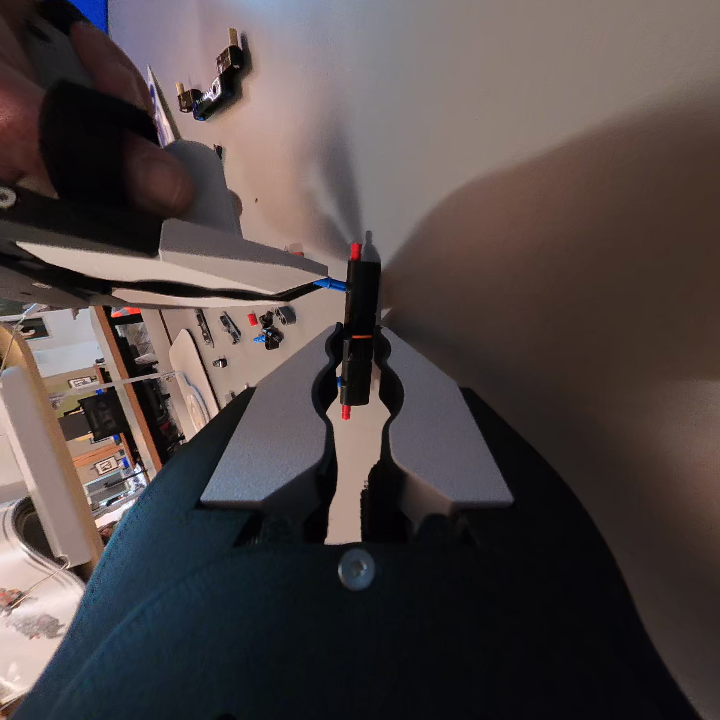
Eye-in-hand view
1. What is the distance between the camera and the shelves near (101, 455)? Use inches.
about 127.5 inches
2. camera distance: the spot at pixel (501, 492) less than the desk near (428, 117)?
yes
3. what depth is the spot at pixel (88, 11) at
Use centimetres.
about 29.2 centimetres
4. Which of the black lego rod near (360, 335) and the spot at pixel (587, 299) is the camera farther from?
the black lego rod near (360, 335)
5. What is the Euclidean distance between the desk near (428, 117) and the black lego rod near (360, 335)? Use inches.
about 3.5 inches
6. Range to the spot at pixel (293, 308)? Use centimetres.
about 20.5 centimetres
